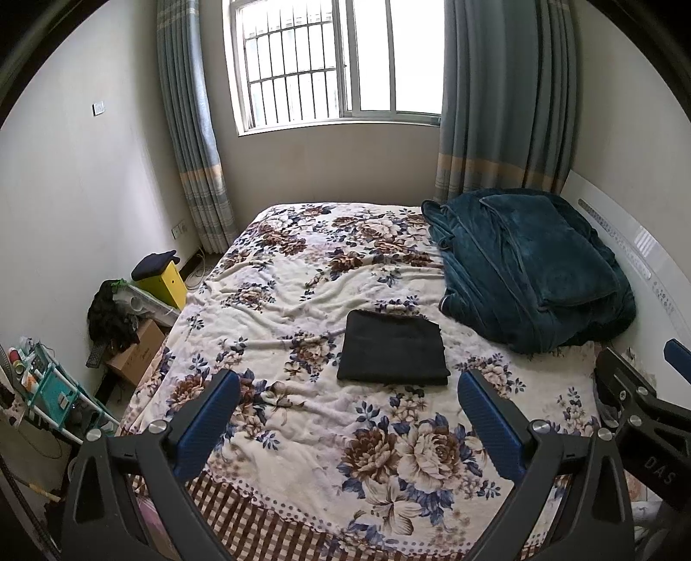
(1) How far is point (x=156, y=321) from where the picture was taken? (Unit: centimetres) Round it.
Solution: Point (x=156, y=321) sits about 126 centimetres away.
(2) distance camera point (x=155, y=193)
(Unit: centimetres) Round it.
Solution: Point (x=155, y=193) sits about 136 centimetres away.
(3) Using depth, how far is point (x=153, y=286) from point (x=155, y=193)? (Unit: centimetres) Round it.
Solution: The distance is about 66 centimetres.
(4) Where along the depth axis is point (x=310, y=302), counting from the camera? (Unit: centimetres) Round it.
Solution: Roughly 90 centimetres from the viewpoint.
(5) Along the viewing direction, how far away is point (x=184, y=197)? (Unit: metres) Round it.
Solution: Looks like 1.66 metres.
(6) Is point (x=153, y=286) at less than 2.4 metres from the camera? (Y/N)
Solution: Y
